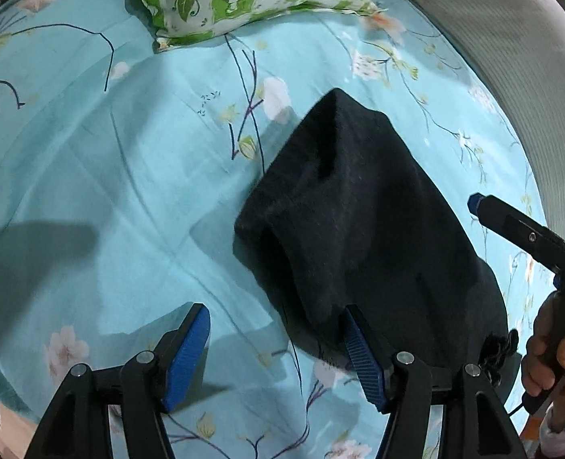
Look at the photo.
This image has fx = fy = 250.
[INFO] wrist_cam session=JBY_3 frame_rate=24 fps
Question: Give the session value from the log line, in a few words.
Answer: JBY_3

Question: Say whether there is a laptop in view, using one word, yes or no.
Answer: No

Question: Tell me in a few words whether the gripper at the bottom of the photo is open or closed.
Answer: It is open

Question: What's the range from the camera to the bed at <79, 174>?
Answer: 11.1cm

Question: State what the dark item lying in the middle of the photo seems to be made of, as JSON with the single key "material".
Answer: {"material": "fabric"}

